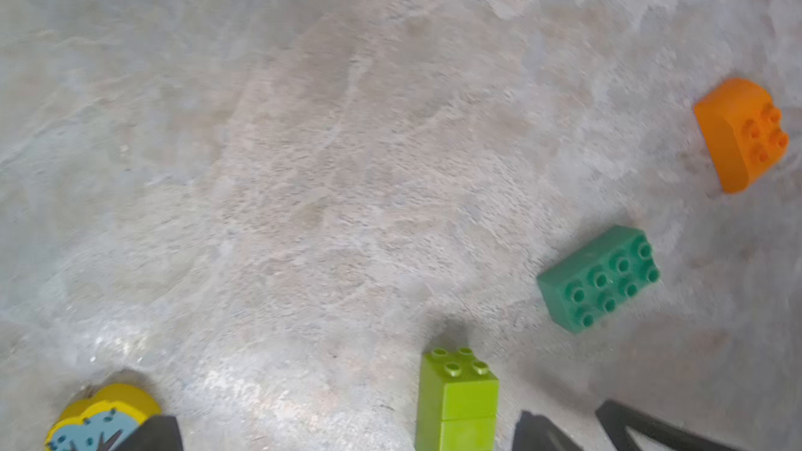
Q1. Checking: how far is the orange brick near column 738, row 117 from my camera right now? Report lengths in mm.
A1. 241mm

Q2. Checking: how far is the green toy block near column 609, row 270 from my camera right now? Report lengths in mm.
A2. 235mm

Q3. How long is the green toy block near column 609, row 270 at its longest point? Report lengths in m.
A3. 0.071m

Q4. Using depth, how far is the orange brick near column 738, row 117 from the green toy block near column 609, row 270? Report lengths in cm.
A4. 11.7cm

